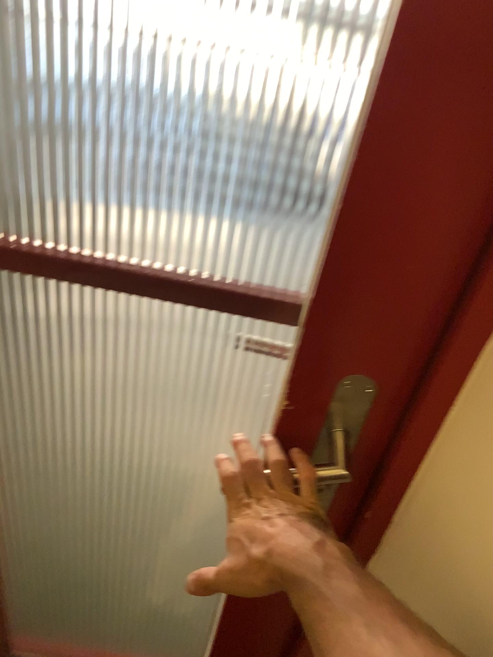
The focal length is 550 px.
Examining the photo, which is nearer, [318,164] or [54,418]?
[318,164]

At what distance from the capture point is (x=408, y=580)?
504mm

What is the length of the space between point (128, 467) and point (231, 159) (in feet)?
3.41

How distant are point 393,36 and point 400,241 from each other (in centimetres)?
15

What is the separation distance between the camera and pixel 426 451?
52 cm

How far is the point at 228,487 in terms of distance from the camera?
538mm

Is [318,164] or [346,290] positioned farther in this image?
[318,164]

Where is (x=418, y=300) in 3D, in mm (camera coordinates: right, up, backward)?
(147, 23, -471)

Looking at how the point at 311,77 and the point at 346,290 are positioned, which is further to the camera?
the point at 311,77

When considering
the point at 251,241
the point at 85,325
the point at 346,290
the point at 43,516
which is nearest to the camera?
the point at 346,290

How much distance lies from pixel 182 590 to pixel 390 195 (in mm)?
1184

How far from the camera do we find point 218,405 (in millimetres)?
1981

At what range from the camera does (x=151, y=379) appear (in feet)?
6.77

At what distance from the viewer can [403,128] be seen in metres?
0.39

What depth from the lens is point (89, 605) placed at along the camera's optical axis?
4.50ft

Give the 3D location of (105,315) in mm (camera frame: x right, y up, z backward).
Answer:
(-606, 47, -2340)

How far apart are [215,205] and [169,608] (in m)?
0.99

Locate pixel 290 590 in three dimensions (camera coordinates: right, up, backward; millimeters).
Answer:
(30, -188, -391)

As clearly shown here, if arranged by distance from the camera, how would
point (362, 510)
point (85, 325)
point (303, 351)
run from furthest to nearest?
point (85, 325) → point (362, 510) → point (303, 351)

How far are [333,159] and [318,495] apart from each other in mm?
685

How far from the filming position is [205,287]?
568mm

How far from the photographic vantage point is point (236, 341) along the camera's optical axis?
1.37 m

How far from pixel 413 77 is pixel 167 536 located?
4.48ft
